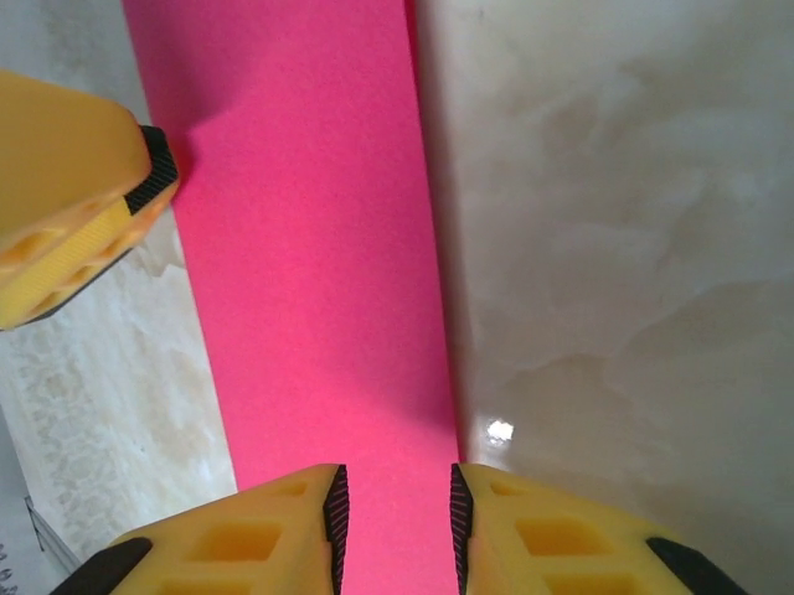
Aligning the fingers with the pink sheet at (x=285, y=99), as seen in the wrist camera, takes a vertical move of 7 cm up.
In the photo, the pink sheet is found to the left of the gripper.
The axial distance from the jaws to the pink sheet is 5 cm.
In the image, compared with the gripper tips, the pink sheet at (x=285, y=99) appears higher.
